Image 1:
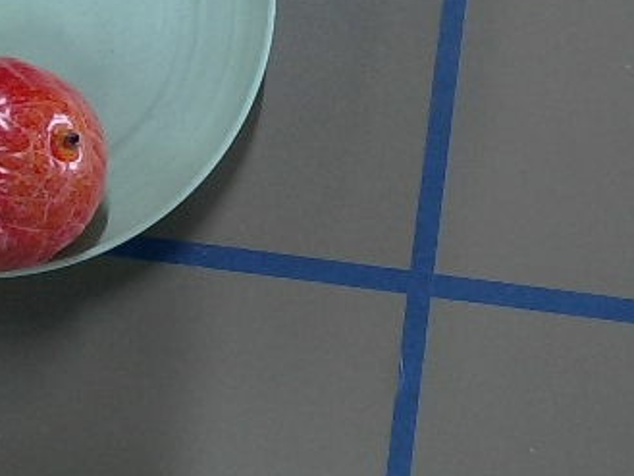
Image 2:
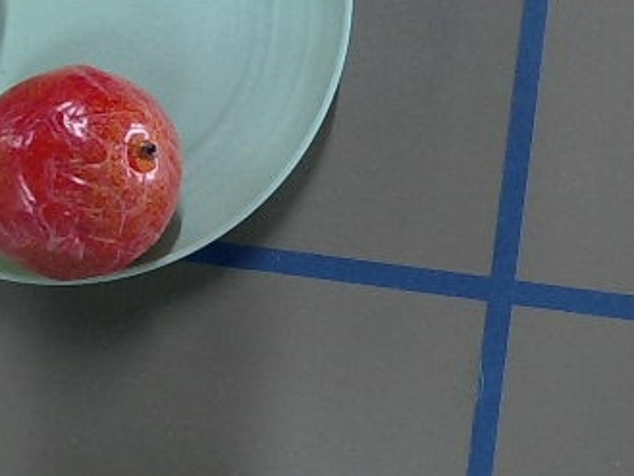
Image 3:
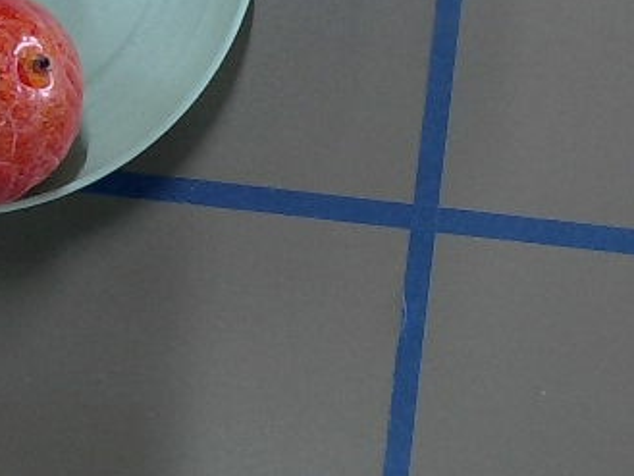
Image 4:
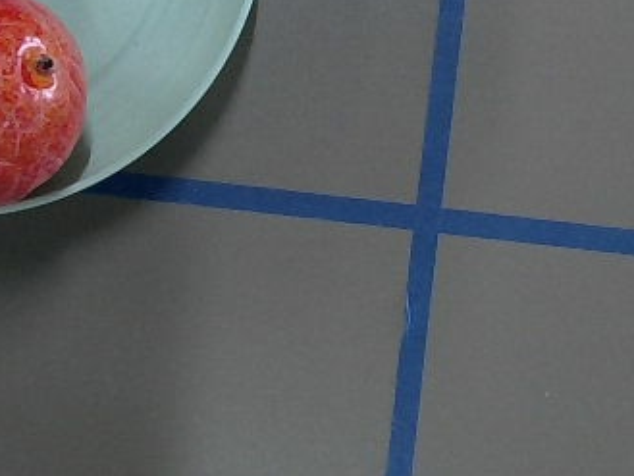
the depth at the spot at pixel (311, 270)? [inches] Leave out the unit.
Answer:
14.1
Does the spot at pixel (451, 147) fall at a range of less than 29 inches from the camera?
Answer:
Yes
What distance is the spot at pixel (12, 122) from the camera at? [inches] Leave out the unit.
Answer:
10.9
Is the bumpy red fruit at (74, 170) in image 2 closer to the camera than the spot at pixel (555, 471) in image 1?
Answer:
Yes
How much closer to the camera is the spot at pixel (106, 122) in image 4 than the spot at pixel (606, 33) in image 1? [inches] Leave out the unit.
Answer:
2.6
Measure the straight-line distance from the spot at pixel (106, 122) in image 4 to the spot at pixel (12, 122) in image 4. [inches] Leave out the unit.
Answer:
2.4
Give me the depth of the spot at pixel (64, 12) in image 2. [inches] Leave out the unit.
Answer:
14.7
